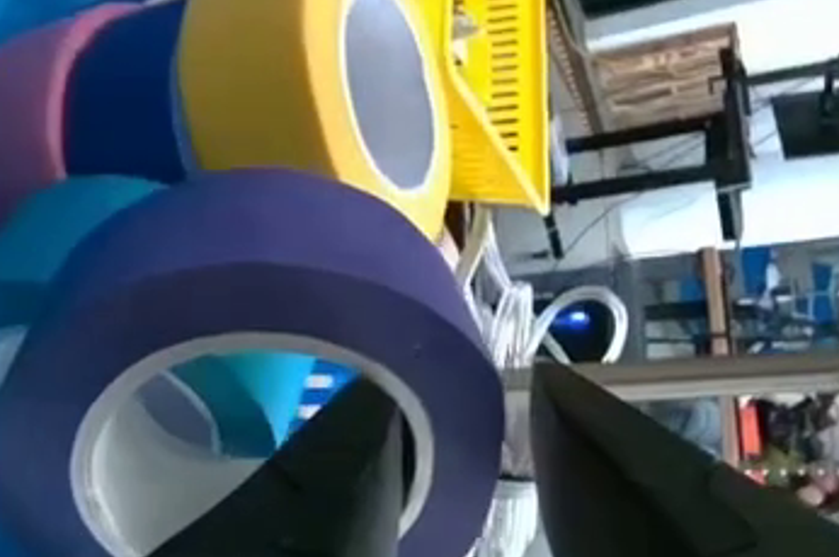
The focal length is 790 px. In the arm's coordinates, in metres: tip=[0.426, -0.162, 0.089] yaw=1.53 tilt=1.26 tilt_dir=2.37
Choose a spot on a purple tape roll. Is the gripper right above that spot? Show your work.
Purple tape roll: pixel (270, 260)
Going straight down, the gripper lands at: (24, 443)
Error right in the picture ≈ -0.036 m, after correcting for the viewing angle (in raw pixels, the point is right of the landing spot)
Error up in the picture ≈ 0.008 m
Picture right, in the arm's axes = (cos(yaw), sin(yaw)) = (cos(1.53), sin(1.53)) = (0.041, 0.999)
Picture up, in the arm's axes = (-sin(yaw), cos(yaw)) = (-0.999, 0.041)
Move = error right × picture right + error up × picture up = -0.036 × (0.041, 0.999) + 0.008 × (-0.999, 0.041) = (-0.009, -0.036) m
Goal = tip + move = (0.426, -0.162) + (-0.009, -0.036) = (0.417, -0.198) m
Distance to move = √((-0.009)² + (-0.036)²) = 0.037 m
Lined up (within 0.02 m)? 0.037 ≥ 0.02, so no
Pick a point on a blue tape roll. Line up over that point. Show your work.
Blue tape roll: pixel (248, 386)
Going straight down, the gripper lands at: (24, 443)
Error right in the picture ≈ -0.016 m, after correcting for the viewing angle (in raw pixels, the point is right of the landing spot)
Error up in the picture ≈ 0.000 m
Picture right, in the arm's axes = (cos(yaw), sin(yaw)) = (cos(1.53), sin(1.53)) = (0.041, 0.999)
Picture up, in the arm's axes = (-sin(yaw), cos(yaw)) = (-0.999, 0.041)
Move = error right × picture right + error up × picture up = -0.016 × (0.041, 0.999) + 0.000 × (-0.999, 0.041) = (-0.001, -0.016) m
Goal = tip + move = (0.426, -0.162) + (-0.001, -0.016) = (0.425, -0.178) m
Distance to move = √((-0.001)² + (-0.016)²) = 0.016 m
Lined up already (within 0.02 m)? 0.016 < 0.02, so yes
